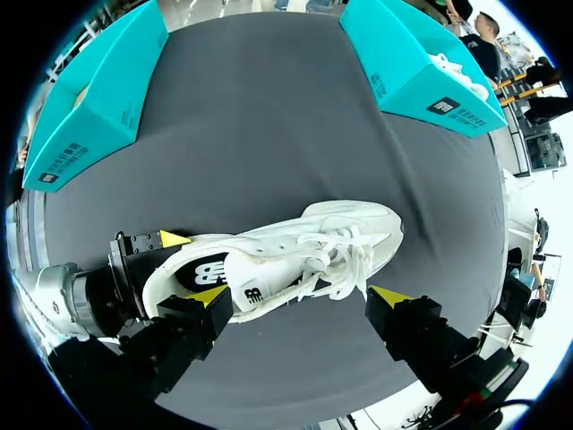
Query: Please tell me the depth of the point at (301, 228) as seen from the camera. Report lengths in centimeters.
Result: I'd say 17 cm.
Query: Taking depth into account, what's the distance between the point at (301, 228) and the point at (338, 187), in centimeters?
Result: Looks like 11 cm.
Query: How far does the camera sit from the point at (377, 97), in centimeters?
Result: Roughly 25 cm from the viewpoint.
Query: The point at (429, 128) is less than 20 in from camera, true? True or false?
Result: True
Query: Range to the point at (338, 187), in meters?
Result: Roughly 0.25 m from the viewpoint.
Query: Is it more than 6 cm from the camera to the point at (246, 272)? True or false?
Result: True
